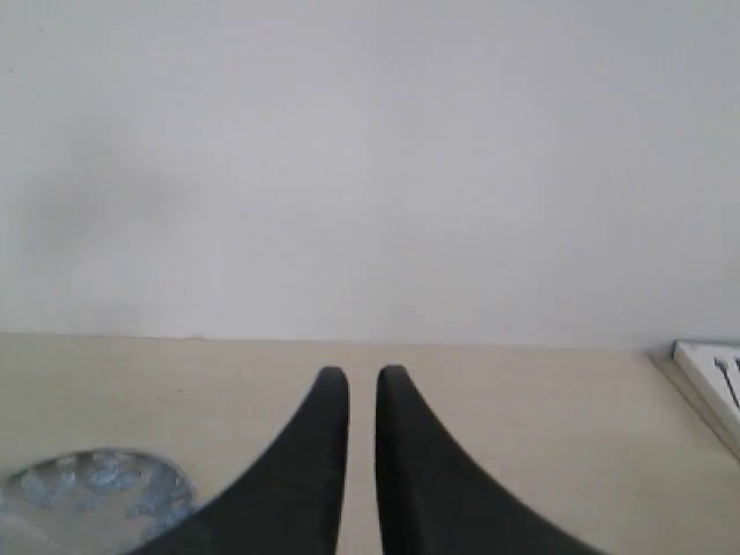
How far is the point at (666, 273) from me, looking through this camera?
727 mm
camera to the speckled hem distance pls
speckled hem not visible
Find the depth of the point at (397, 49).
622 mm
